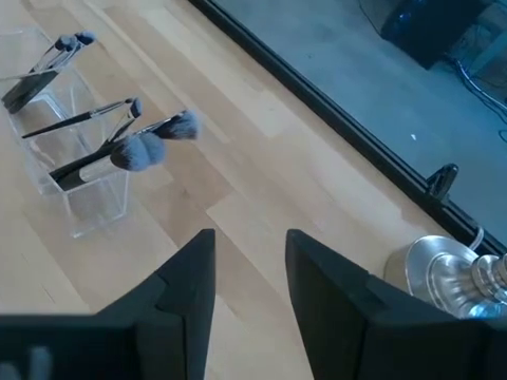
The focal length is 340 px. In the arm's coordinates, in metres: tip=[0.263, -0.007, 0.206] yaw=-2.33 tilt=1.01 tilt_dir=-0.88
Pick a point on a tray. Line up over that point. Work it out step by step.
Tray: at (44, 146)
Going straight down, the gripper lands at: (186, 367)
Offset right in the image ≈ -0.164 m
Offset up in the image ≈ 0.199 m
Image right, in the arm's axes = (cos(yaw), sin(yaw)) = (cos(-2.33), sin(-2.33)) = (-0.688, -0.725)
Image up, in the arm's axes = (-sin(yaw), cos(yaw)) = (0.725, -0.688)
Move = offset right * image right + offset up * image up = -0.164 * (-0.688, -0.725) + 0.199 * (0.725, -0.688) = (0.257, -0.018) m
Target = tip + move = (0.263, -0.007) + (0.257, -0.018) = (0.520, -0.025) m
Distance to move = sqrt(0.257^2 + (-0.018)^2) = 0.258 m
Lined up to begin with (within 0.02 m)? 0.258 >= 0.02, so no
